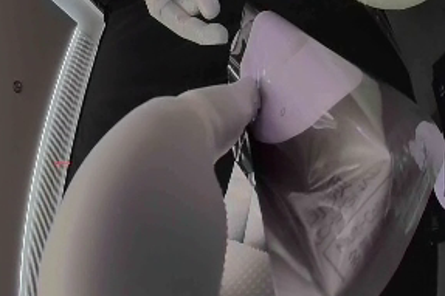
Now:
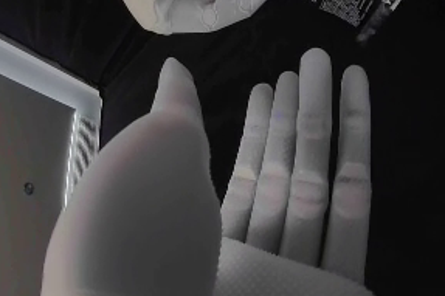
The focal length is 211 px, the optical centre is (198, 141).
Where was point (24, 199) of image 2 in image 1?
[11, 95]
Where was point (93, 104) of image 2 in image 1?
[96, 25]
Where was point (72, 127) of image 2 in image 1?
[70, 40]
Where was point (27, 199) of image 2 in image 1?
[14, 96]
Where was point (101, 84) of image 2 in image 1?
[108, 8]
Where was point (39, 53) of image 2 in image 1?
out of view
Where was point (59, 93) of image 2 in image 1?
[65, 3]
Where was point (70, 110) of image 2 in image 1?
[72, 23]
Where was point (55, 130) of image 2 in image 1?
[53, 38]
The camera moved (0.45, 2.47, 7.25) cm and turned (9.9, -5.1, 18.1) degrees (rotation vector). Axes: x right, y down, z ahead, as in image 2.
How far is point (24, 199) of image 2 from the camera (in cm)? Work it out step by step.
Match in image 1: (11, 95)
Lens distortion: too large to triangulate
Depth by eye ≈ 94.8 cm
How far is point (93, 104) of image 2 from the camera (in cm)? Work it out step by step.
Match in image 1: (96, 25)
Lens distortion: too large to triangulate
Depth by eye ≈ 147.1 cm
